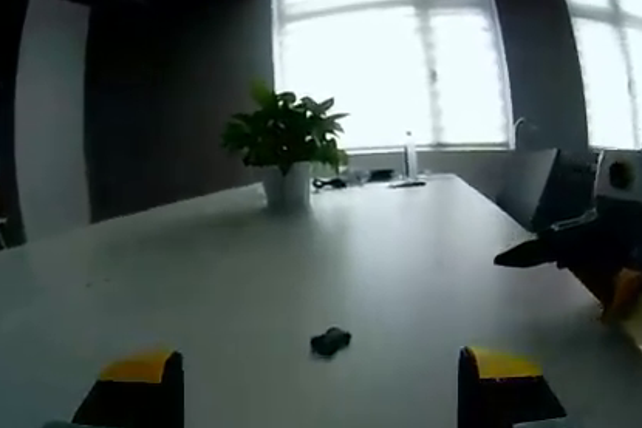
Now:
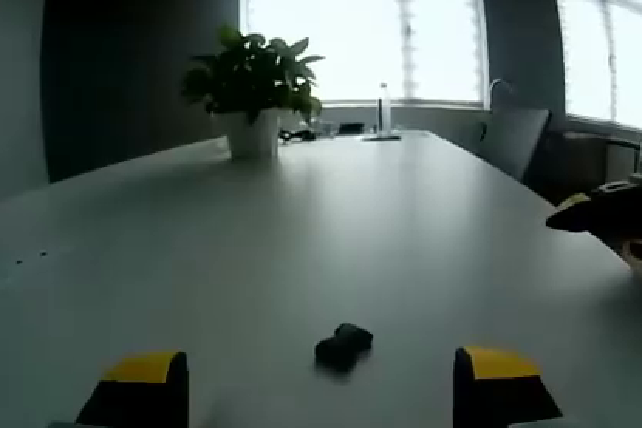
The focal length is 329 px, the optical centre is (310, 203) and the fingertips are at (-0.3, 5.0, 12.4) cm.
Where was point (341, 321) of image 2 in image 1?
[332, 326]
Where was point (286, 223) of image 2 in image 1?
[316, 260]
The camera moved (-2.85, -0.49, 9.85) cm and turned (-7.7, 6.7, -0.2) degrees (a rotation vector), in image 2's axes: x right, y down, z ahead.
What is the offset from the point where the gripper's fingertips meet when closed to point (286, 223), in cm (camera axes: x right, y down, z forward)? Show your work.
In image 1: (316, 260)
Lens distortion: small
Without the rotation = (316, 260) rotated by (7.7, -6.7, 0.2) degrees = (277, 215)
Parallax in x = 277 - 286 = -9 px, too small to triangulate
Depth by eye: about 34.4 cm
Right of the camera = (x - centre x) * depth / focal length = (286 - 310) * 34.4 / 329 = -2.5 cm
Down from the camera = (y - centre y) * depth / focal length = (223 - 203) * 34.4 / 329 = 2.1 cm
From the fingertips = (right, down, depth) - fingertips = (-2.5, 2.1, 34.4) - (-0.3, 5.0, 12.4) = (-2.2, -2.9, 22.0) cm
Between the fingers? no
